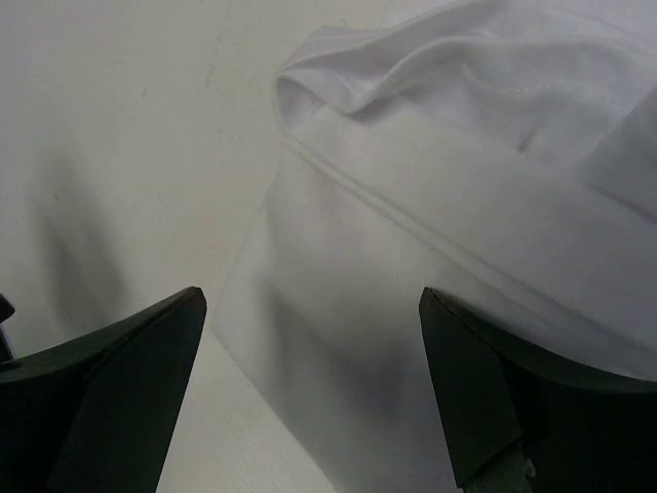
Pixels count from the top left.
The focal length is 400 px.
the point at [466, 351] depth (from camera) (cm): 10.2
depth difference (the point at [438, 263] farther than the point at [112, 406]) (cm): 6.8
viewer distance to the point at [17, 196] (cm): 39.5
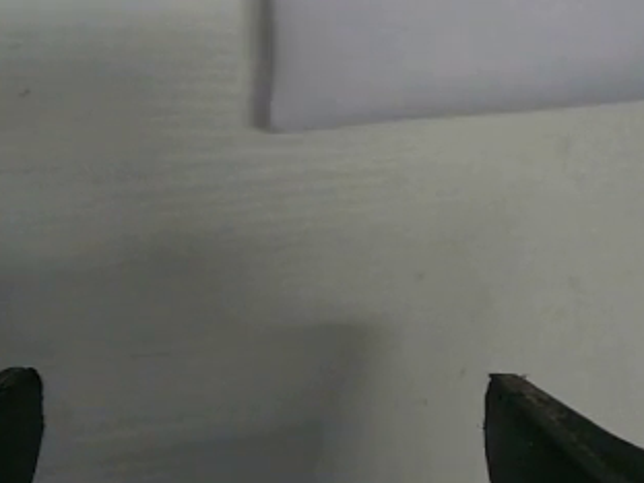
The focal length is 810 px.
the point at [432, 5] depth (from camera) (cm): 16.9
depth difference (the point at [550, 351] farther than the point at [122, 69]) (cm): 5.0
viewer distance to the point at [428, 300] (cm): 19.2
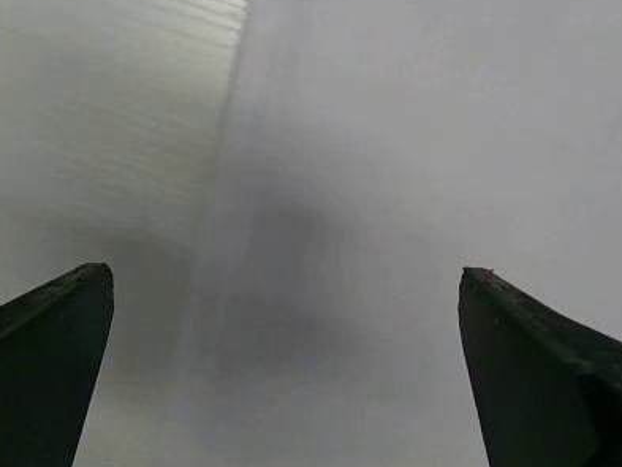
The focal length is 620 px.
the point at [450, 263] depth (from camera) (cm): 24.7
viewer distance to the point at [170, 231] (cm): 23.5
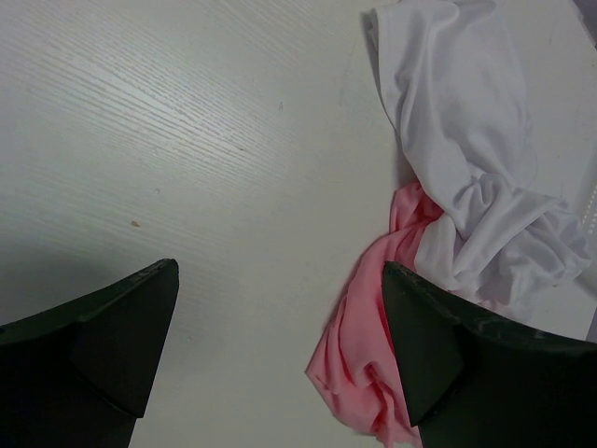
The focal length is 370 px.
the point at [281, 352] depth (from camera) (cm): 35.2
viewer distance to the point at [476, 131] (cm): 41.9
